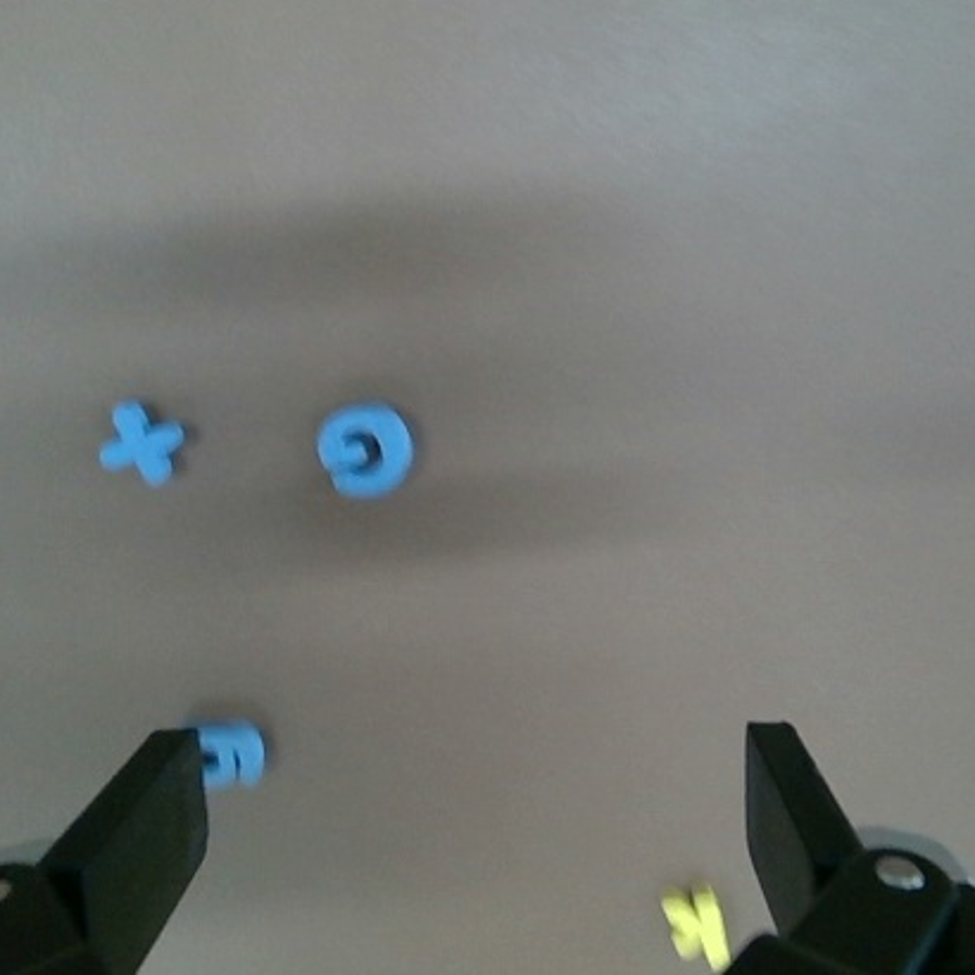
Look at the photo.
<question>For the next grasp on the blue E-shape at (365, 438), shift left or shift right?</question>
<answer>left</answer>
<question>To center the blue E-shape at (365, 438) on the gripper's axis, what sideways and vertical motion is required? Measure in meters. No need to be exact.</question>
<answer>0.05 m to the left / 0.03 m up</answer>
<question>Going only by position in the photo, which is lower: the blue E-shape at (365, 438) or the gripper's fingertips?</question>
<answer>the gripper's fingertips</answer>
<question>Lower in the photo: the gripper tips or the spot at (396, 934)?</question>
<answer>the spot at (396, 934)</answer>
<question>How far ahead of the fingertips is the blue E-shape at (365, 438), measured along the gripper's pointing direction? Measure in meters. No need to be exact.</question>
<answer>0.17 m</answer>
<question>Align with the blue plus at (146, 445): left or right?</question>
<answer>left</answer>
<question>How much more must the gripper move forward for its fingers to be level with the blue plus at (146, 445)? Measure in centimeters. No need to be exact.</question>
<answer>17 cm</answer>
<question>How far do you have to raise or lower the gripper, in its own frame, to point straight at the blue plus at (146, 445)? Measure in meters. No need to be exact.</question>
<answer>0.03 m up</answer>
